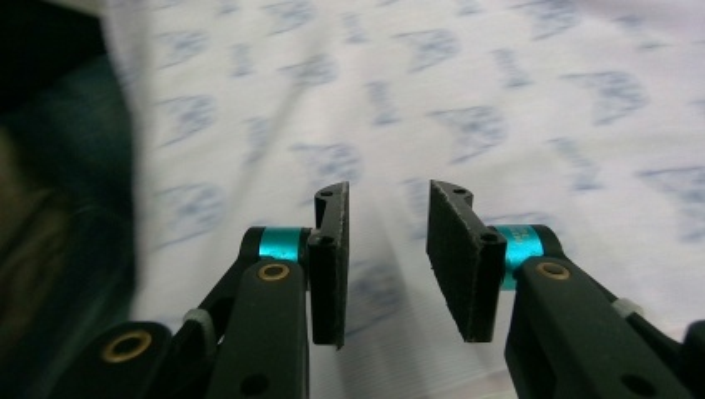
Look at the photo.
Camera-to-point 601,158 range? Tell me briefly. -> 5.3 inches from the camera.
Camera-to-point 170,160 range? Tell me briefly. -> That's 6.2 inches.
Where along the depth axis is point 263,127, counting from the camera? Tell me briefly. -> Maybe 6.3 inches.
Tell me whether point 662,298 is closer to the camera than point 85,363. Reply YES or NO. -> NO.
